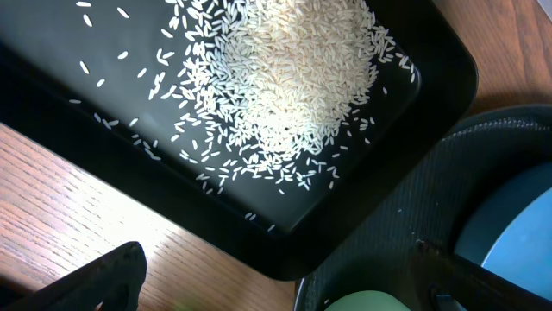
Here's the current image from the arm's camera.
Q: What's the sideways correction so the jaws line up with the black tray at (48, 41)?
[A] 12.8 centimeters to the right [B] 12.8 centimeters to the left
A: [B]
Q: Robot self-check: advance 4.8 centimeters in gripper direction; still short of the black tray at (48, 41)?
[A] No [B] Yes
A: [B]
